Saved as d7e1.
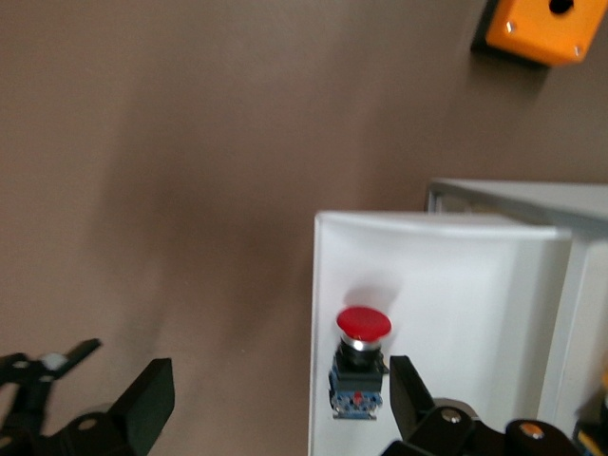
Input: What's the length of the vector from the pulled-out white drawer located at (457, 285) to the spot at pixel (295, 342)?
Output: Around 24.5 cm.
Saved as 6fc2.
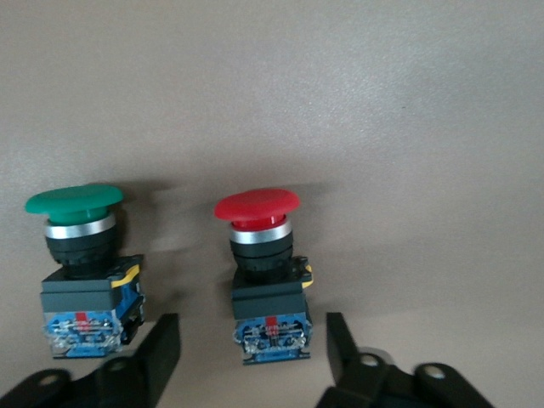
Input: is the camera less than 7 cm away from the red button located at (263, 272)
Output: No.
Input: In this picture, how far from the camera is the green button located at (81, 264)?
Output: Around 14.8 cm.
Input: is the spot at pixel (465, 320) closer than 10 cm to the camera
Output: No.
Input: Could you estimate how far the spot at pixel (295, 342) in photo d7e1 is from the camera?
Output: Around 45.5 cm.
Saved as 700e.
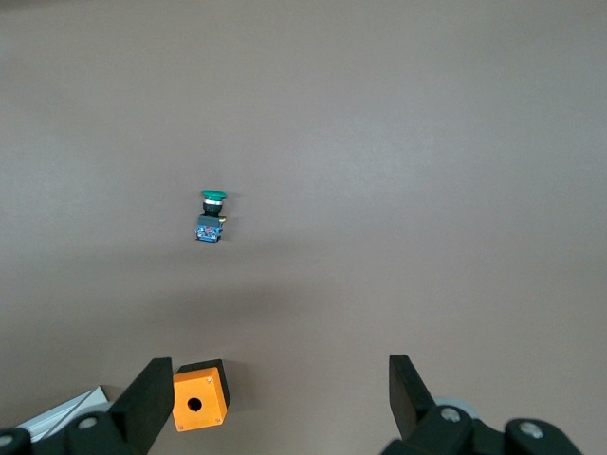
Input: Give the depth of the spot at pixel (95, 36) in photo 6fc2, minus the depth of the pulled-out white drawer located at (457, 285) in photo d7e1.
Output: -11.4 cm.
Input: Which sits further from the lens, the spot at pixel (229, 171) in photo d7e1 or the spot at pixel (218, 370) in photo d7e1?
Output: The spot at pixel (218, 370) in photo d7e1.
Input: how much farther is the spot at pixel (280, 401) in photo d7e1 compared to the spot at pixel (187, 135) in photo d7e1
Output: Around 8.9 cm.
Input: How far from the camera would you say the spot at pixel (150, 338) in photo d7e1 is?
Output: Around 44.8 cm.
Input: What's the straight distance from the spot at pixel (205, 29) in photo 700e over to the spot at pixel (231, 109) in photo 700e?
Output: Around 12.8 cm.
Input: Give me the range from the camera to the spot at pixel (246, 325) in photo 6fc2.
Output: Around 15.2 cm.
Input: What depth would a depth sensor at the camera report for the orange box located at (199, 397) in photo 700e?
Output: Around 55.1 cm.
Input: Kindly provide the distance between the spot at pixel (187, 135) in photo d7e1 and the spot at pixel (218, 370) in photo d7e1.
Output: Around 28.7 cm.
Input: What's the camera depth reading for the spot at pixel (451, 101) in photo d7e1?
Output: Around 38.8 cm.
